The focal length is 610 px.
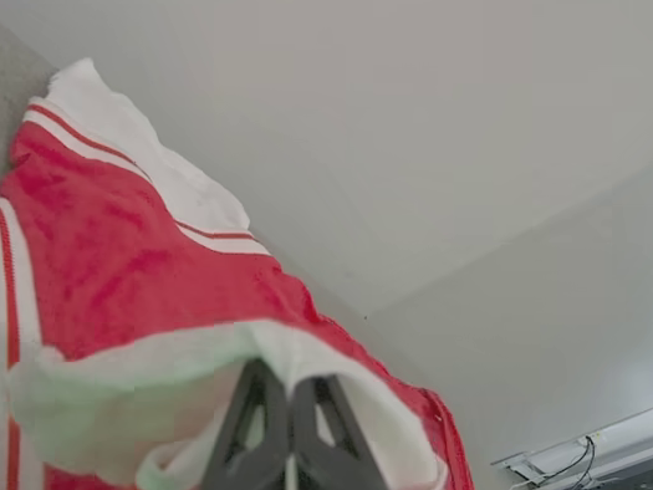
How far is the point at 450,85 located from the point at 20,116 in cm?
41.0

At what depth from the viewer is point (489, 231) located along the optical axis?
75.5cm

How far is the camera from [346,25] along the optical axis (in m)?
0.511

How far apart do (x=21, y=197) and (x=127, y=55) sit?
0.295 meters

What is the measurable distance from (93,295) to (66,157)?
7.0 cm

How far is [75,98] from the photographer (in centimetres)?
30.5

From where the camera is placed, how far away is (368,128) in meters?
0.597

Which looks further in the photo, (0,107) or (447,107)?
(447,107)

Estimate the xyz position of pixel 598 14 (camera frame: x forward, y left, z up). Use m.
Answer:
(0.551, -0.234, 0.200)

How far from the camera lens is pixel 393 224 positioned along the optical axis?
0.712 meters

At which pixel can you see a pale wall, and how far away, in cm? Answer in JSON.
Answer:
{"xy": [491, 32], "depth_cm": 54.2}

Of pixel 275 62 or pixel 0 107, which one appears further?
pixel 275 62

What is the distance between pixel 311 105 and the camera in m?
0.566

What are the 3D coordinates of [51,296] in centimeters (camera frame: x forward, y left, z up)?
(21.8, 10.0, -1.8)

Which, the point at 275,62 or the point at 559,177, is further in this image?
the point at 559,177

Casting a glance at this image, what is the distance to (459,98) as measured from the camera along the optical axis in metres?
0.590

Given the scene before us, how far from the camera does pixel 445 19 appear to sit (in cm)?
52.4

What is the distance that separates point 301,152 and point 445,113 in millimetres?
142
